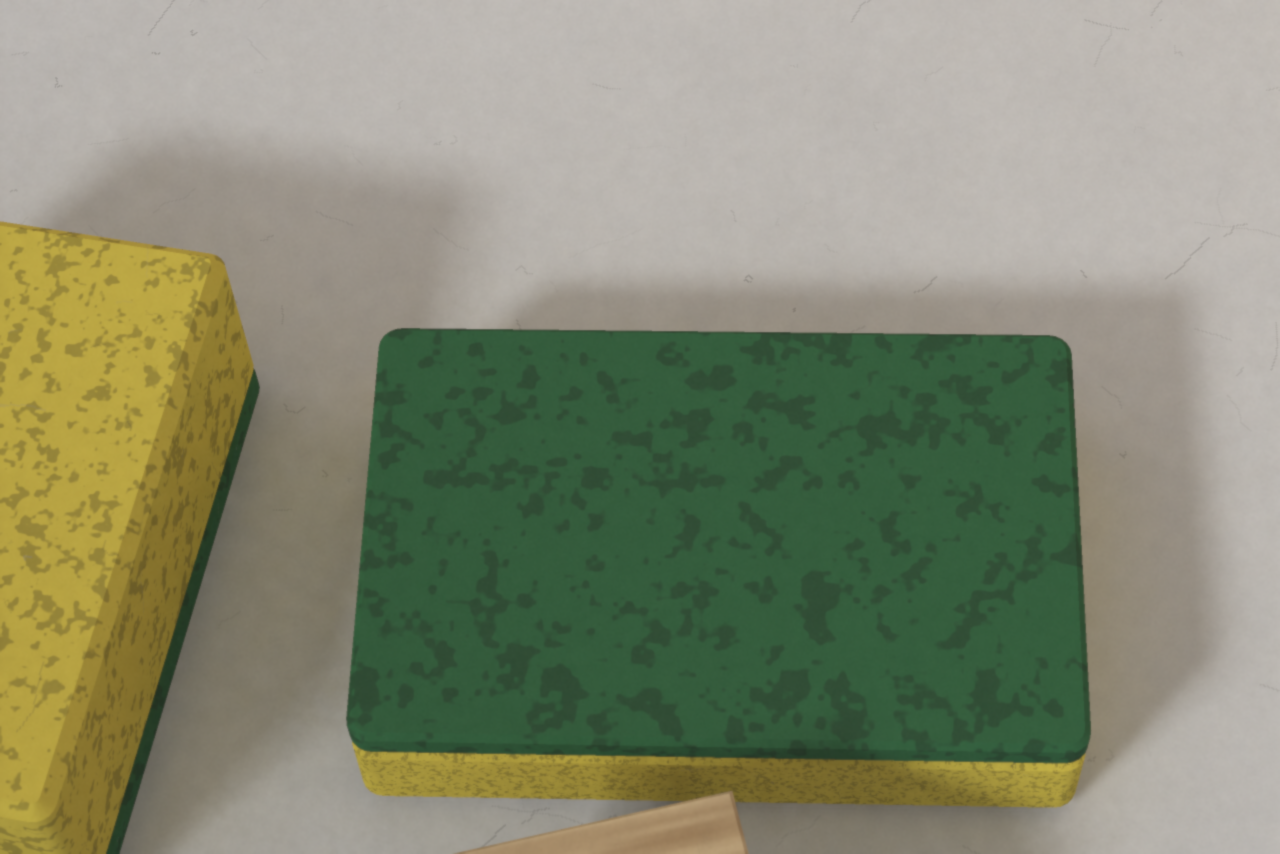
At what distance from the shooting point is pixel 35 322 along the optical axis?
437 millimetres

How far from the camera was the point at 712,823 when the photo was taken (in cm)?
39.3

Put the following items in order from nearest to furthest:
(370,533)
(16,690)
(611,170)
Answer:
(16,690) < (370,533) < (611,170)

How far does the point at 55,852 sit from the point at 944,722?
0.130m

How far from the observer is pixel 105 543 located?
418 mm

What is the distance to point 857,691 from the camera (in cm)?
42.0

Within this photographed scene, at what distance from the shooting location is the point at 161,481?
427 mm

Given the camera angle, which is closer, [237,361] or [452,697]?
[452,697]

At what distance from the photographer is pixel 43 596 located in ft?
1.359

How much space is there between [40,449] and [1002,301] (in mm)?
162

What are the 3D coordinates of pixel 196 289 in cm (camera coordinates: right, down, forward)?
(-6.8, -2.1, 43.9)

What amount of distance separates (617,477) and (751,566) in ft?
0.084

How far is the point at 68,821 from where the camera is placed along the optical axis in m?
0.407

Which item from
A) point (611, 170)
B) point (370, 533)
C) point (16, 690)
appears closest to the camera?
point (16, 690)

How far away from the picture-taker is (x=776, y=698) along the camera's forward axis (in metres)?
0.420

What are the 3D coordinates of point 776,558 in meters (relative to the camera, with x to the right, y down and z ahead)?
(0.021, 0.020, 0.431)

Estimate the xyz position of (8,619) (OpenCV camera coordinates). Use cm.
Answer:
(-9.1, 2.8, 41.2)

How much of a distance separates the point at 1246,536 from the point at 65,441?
18.6 centimetres

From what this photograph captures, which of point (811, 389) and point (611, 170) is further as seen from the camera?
point (611, 170)

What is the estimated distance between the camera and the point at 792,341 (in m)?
0.450

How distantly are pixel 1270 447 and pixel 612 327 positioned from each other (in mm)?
110

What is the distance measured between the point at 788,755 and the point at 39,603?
11.1 cm
